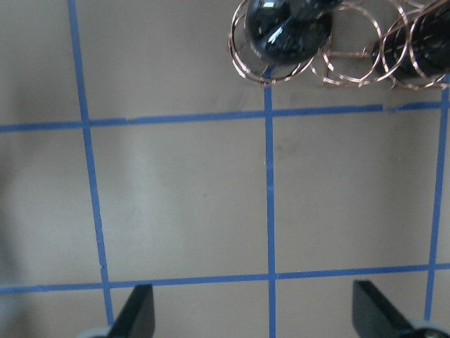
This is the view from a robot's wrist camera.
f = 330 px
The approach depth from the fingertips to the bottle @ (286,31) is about 103 mm.
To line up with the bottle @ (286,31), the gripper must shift right.
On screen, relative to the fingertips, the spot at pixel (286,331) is lower.
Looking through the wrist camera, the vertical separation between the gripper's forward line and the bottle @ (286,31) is 155 mm up.
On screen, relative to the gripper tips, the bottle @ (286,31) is higher.
